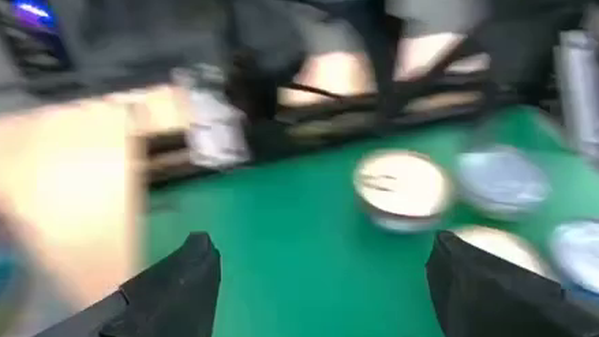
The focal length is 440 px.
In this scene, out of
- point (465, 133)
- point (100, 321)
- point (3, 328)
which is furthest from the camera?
point (465, 133)

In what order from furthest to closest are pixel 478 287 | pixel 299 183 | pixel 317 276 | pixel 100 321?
pixel 299 183 > pixel 317 276 > pixel 478 287 > pixel 100 321

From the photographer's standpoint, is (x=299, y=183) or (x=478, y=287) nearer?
(x=478, y=287)

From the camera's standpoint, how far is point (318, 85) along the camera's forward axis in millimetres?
616

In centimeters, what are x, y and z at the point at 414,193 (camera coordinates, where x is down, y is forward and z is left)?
(2.5, 44.2, -11.3)

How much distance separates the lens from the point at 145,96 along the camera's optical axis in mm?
600

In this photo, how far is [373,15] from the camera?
9.63 inches

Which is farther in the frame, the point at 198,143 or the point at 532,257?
the point at 198,143

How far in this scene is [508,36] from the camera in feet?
0.671

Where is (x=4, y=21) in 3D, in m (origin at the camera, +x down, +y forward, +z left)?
(-0.583, 1.697, 1.167)

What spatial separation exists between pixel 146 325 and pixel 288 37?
39.7 cm

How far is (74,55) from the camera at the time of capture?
5.860ft

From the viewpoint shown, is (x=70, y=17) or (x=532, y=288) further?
(x=70, y=17)

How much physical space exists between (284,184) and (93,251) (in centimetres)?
25.9

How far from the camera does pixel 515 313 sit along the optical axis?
0.072 metres

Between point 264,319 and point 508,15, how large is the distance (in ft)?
1.027

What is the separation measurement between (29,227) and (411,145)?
417 millimetres

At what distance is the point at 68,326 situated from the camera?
0.061 meters

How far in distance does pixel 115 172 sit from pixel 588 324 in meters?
0.313

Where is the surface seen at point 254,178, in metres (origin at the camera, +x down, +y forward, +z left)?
(0.011, 0.511, 0.053)

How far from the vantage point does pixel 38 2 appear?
1.660 m

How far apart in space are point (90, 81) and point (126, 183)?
67.11 inches

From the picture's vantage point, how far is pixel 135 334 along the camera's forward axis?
0.059m
